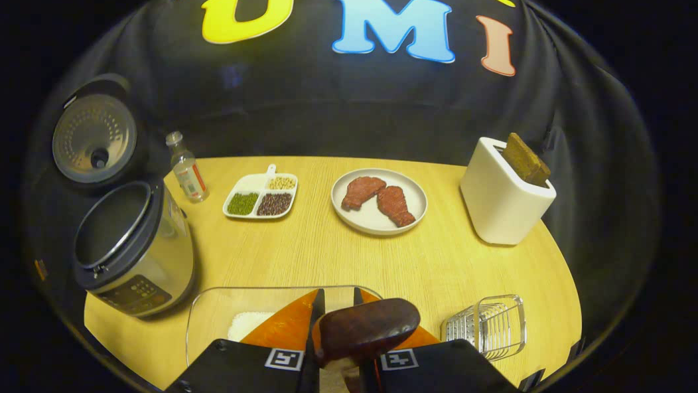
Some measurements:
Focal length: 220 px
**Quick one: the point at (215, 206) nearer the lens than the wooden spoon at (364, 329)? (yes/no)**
No.

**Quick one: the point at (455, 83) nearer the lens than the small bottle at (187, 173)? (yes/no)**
No.

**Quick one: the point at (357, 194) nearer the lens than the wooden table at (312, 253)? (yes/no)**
No.

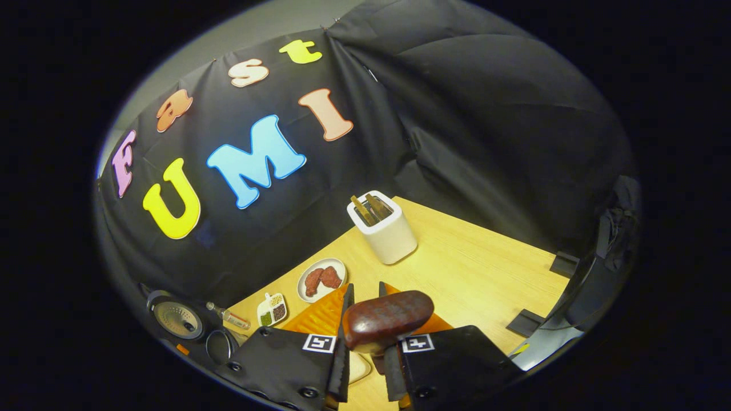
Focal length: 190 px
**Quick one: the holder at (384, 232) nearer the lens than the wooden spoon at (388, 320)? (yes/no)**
No.

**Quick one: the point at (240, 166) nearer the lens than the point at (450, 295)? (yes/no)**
No.

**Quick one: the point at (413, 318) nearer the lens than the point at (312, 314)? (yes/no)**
Yes.

